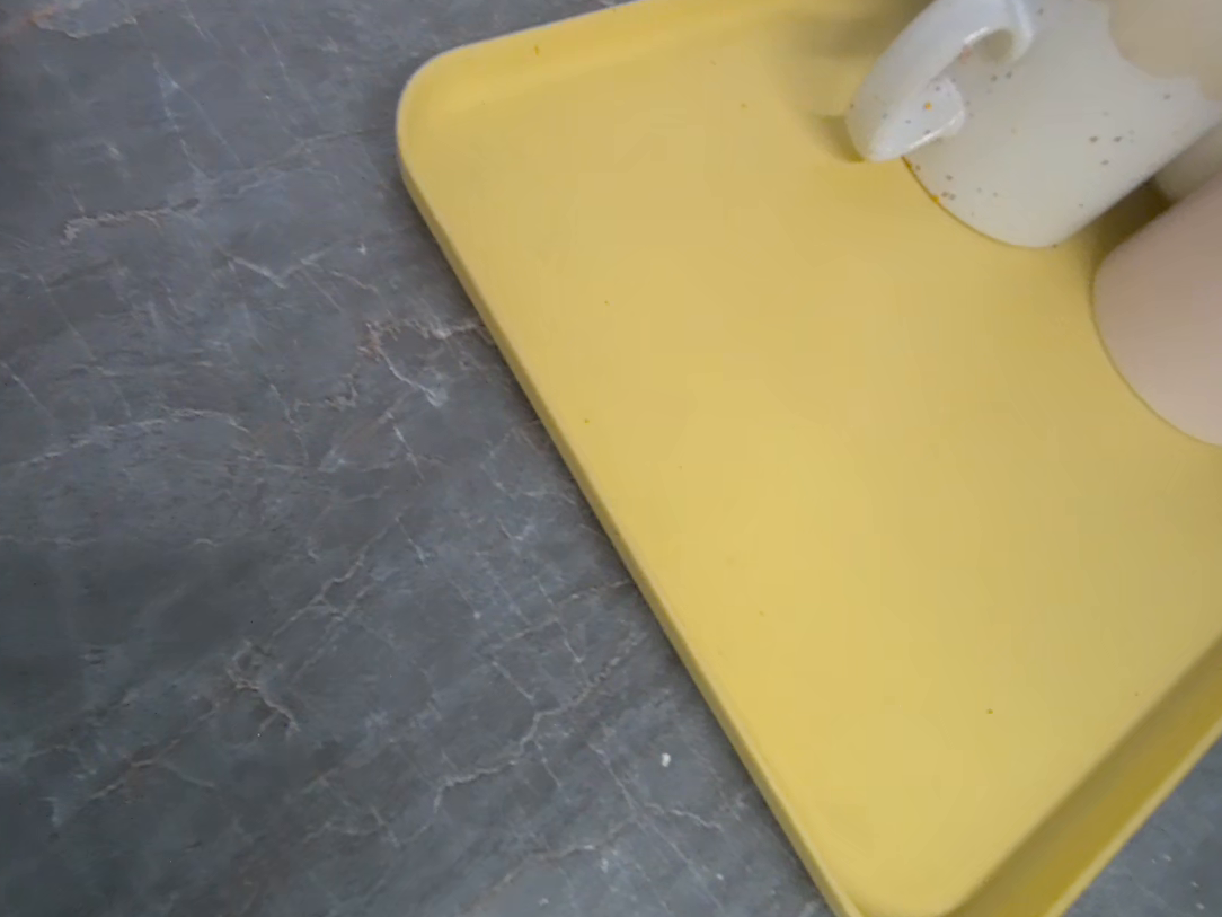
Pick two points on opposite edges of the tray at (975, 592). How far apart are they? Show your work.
Actual size: about 27.2 cm
Opposite edges: (563, 22), (1178, 781)
Apparent size = sqrt((1178 - 563)^2 + (781 - 22)^2) = 977 px
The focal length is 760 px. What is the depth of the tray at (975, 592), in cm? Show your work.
Depth = focal length * actual size / apparent size = 760 * 27.2 / 977 = 21.2 cm
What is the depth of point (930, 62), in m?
0.225
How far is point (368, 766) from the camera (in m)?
0.173
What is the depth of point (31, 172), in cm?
19.8
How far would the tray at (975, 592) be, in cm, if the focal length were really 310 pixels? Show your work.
Depth = focal length * actual size / apparent size = 310 * 27.2 / 977 = 8.6 cm
